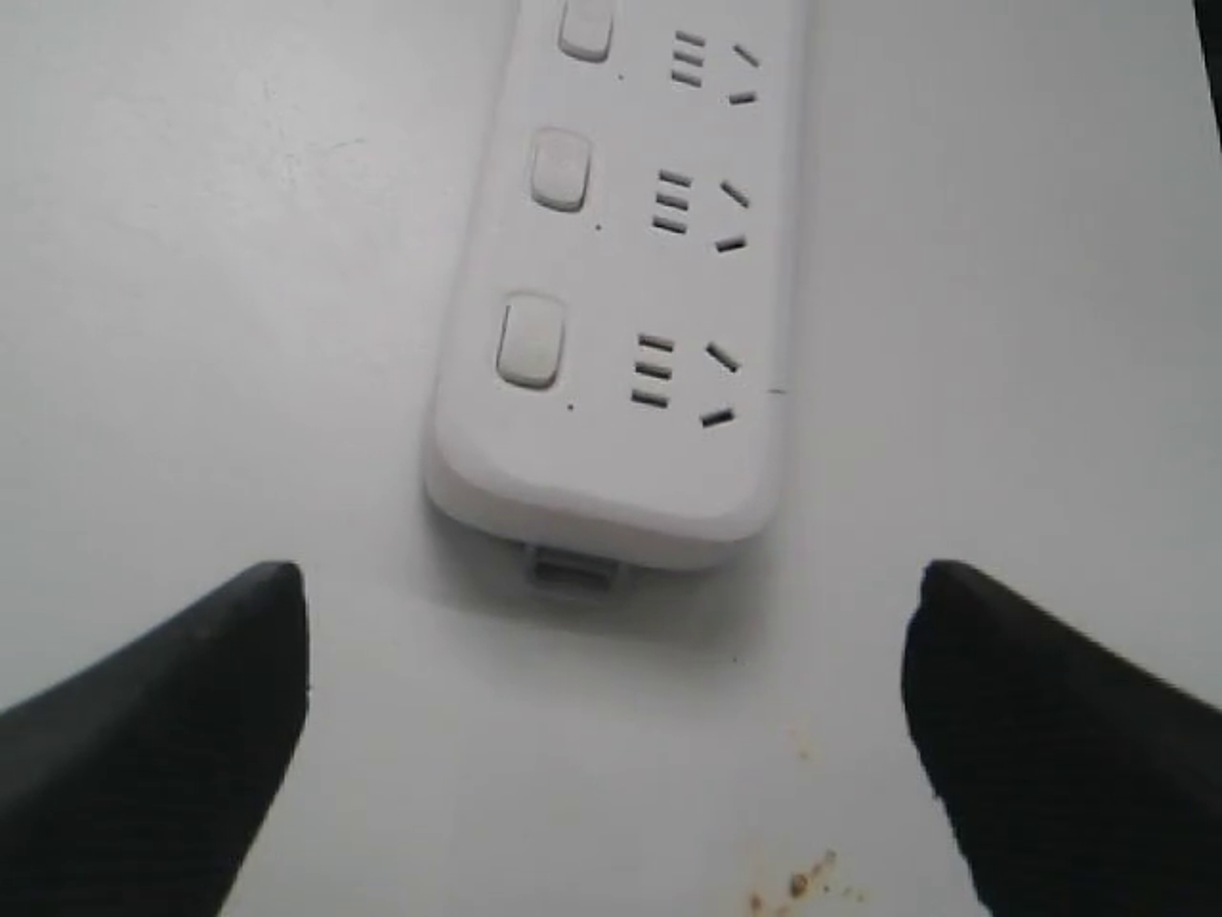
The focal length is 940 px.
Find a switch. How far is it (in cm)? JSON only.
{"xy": [531, 335], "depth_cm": 18.3}
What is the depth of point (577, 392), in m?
0.180
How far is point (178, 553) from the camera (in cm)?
18.0
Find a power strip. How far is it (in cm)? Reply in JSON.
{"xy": [608, 419], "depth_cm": 17.9}
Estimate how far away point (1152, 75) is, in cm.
32.4
